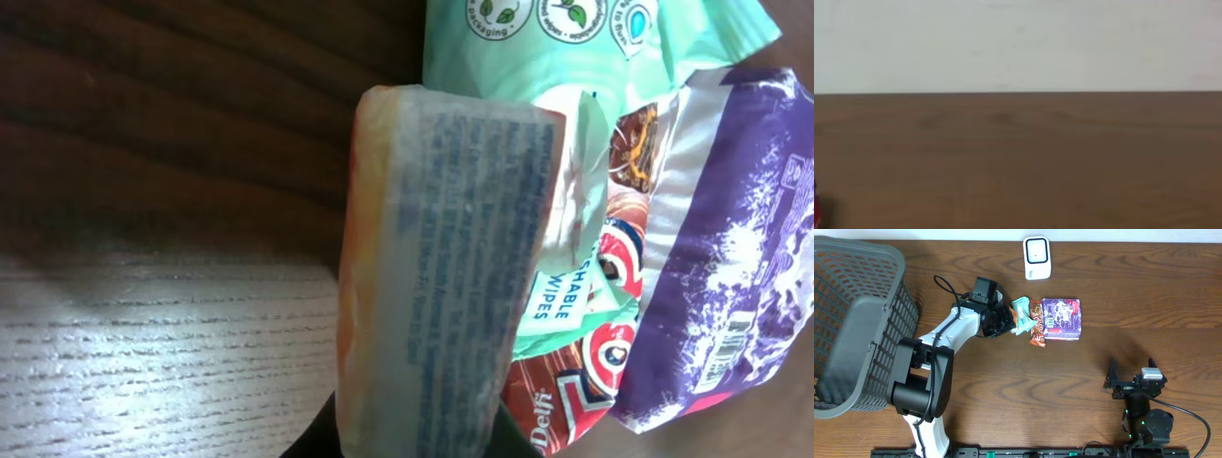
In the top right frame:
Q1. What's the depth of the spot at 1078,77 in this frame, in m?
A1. about 0.642 m

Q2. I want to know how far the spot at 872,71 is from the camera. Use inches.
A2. about 23.0 in

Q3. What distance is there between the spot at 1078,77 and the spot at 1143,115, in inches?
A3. about 4.0 in

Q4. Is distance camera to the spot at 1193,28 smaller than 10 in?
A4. no

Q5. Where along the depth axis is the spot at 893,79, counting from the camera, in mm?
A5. about 595 mm

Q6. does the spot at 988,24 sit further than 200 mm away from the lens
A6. yes

